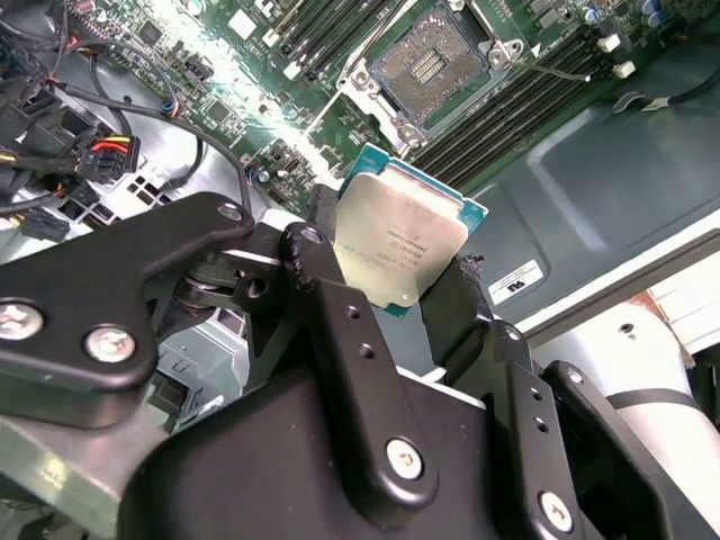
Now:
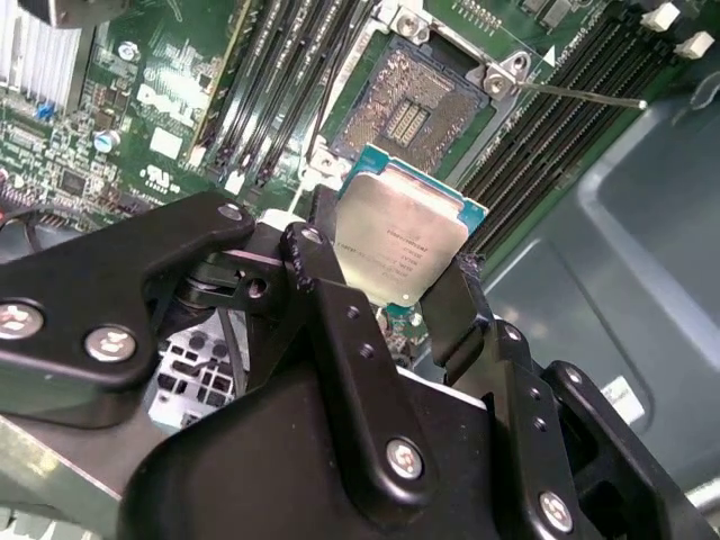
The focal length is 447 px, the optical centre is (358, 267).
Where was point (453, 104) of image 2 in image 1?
[464, 62]
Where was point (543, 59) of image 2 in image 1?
[531, 50]
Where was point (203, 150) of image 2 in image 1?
[276, 36]
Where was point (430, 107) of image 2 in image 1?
[448, 60]
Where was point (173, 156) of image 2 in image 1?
[244, 37]
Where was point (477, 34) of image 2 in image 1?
[494, 17]
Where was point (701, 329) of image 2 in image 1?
[586, 231]
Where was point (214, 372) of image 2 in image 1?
hidden
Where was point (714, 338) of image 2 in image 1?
[592, 235]
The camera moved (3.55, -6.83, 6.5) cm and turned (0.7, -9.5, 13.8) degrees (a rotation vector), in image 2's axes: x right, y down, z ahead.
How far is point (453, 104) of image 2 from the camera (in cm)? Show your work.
In image 1: (464, 62)
Lens distortion: small
With the camera's turn undone = (464, 62) rotated by (-0.7, 9.5, -13.8) degrees = (490, 30)
Shift in y = 30 − 104 = -74 px
Pixels from centre = 30 − 267 = -237 px
Depth = (focal length × move down − pixels from centre × move ahead) ÷ shift = (447 × (-6.83) − (-237) × 6.5) ÷ (-74) = (-3053.01 − (-1540.5)) ÷ (-74) = -1512.51 ÷ (-74) = 20.4 cm
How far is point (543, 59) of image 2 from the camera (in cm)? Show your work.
In image 1: (531, 50)
Lens distortion: small
With the camera's turn undone = (531, 50) rotated by (-0.7, 9.5, -13.8) degrees = (558, -5)
Shift in y = -5 − 59 = -64 px
Pixels from centre = -5 − 267 = -272 px
Depth = (focal length × move down − pixels from centre × move ahead) ÷ shift = (447 × (-6.83) − (-272) × 6.5) ÷ (-64) = (-3053.01 − (-1768)) ÷ (-64) = -1285.01 ÷ (-64) = 20.1 cm
